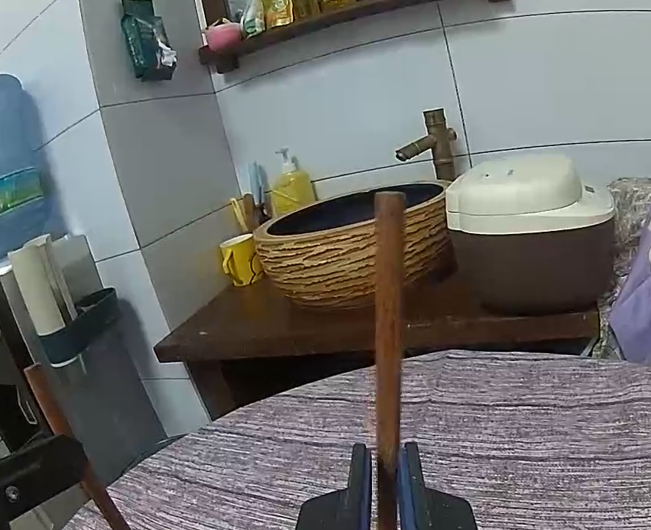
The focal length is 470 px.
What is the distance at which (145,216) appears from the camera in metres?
0.918

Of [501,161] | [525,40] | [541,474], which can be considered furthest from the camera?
[525,40]

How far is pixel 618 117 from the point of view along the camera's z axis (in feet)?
2.742

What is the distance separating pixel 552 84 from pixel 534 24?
0.462 ft

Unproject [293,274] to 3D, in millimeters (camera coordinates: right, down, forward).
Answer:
(-52, 15, 762)

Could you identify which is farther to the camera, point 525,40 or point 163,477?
point 525,40

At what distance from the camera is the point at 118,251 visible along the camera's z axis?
918 mm

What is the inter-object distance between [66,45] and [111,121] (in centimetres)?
21.2

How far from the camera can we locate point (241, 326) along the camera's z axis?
85.5 centimetres

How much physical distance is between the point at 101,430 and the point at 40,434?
5.88 inches

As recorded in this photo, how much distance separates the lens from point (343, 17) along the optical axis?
94.0cm

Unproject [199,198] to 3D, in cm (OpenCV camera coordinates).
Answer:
(-29.6, -16.1, 107.7)

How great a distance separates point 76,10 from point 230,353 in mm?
771

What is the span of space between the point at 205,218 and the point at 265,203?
160 millimetres

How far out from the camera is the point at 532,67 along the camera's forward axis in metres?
0.876

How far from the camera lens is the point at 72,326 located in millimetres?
785

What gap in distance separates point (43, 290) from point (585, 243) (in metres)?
0.862

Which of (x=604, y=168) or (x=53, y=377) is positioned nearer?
(x=53, y=377)

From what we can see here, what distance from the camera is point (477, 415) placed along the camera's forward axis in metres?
0.418

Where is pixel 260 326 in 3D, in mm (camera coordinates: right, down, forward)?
(-115, 106, 826)

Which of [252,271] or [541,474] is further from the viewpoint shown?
[252,271]

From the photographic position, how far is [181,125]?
1.037m

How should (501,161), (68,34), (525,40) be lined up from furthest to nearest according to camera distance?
(525,40) > (68,34) > (501,161)
